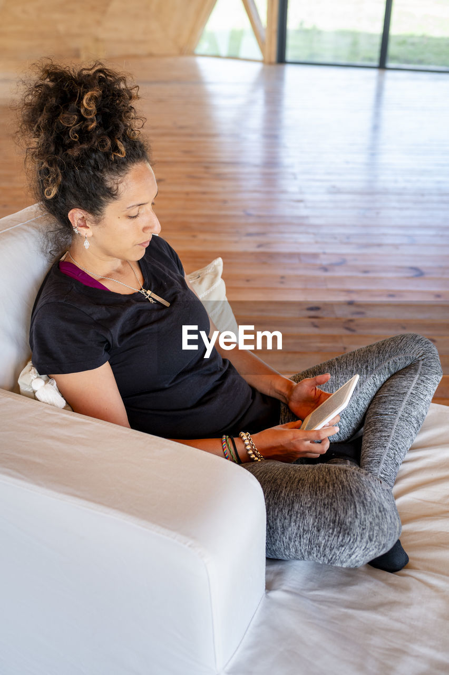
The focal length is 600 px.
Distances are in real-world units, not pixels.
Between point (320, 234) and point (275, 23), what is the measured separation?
531 cm

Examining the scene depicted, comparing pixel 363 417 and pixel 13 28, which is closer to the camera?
pixel 363 417

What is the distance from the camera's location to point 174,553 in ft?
2.54

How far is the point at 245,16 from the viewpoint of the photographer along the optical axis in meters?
7.89

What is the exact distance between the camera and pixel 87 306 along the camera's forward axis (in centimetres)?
114

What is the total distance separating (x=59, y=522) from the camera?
854 millimetres

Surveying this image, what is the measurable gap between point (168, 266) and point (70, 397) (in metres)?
0.47

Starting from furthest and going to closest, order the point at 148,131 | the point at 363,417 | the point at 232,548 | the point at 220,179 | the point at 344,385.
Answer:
the point at 148,131
the point at 220,179
the point at 363,417
the point at 344,385
the point at 232,548

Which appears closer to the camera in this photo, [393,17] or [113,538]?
[113,538]

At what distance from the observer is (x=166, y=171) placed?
4254 millimetres

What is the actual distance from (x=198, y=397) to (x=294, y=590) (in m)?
0.45

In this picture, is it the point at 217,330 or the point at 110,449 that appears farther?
the point at 217,330

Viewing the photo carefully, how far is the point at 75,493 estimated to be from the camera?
0.84m

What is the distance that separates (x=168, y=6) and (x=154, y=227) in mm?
8219

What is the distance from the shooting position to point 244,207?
3680 millimetres

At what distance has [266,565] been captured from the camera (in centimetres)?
113

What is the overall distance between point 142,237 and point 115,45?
8.18 m

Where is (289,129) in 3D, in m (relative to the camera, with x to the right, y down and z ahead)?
(0.57, -1.83, 5.28)

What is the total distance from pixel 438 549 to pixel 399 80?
269 inches

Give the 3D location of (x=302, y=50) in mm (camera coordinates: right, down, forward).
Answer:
(1007, -3693, 7699)

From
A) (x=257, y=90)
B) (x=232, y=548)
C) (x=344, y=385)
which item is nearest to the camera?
(x=232, y=548)

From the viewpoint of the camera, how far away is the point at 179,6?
823cm

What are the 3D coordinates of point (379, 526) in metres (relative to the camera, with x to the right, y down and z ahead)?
(0.26, 0.32, 1.00)
